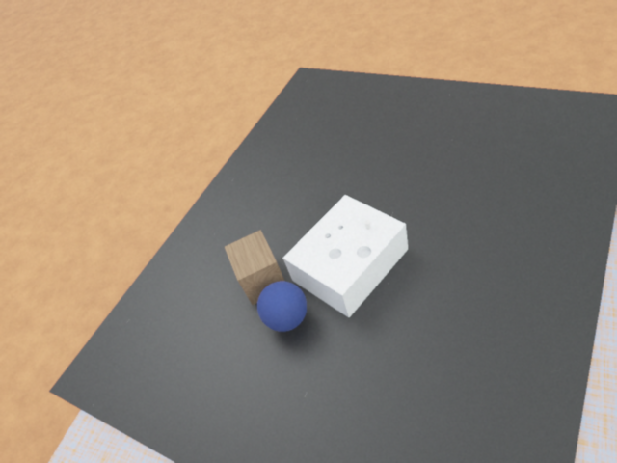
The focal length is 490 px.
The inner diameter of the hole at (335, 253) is 1.2 centimeters.
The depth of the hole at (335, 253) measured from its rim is 0.6 centimeters.
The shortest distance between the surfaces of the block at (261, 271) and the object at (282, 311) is 0.9 centimeters.
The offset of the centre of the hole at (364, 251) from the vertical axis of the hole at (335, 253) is 2.5 centimeters.
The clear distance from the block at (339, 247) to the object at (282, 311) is 1.1 centimeters.
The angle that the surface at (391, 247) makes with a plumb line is 1°.
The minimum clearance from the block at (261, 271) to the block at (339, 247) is 0.7 centimeters.
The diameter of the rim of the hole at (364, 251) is 1.3 centimeters.
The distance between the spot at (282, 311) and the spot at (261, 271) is 4.6 centimeters.
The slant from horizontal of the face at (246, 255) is 0°.
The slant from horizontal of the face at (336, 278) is 0°.
